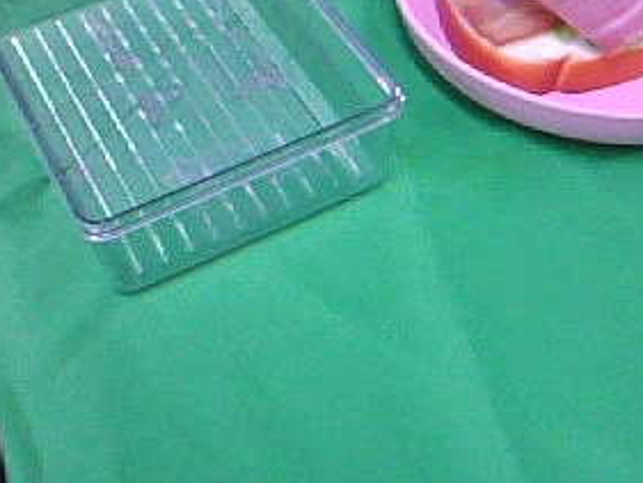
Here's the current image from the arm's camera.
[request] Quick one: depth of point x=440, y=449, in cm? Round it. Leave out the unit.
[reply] 39
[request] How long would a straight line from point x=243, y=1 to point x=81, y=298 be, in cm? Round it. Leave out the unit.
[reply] 18
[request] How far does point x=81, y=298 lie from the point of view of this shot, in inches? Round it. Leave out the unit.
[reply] 17
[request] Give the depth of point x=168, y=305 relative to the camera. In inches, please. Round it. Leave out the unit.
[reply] 17
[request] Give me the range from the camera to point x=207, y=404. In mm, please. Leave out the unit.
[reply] 409
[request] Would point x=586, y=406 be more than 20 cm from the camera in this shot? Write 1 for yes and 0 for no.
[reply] 1
